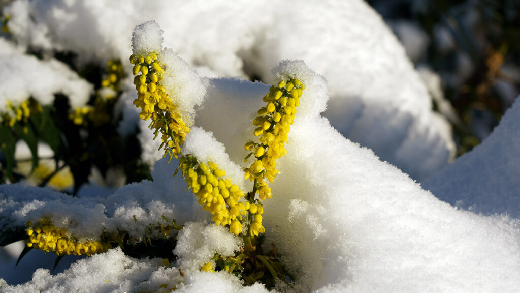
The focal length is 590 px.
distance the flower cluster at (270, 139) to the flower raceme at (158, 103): 9 centimetres
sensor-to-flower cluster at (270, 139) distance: 41 centimetres
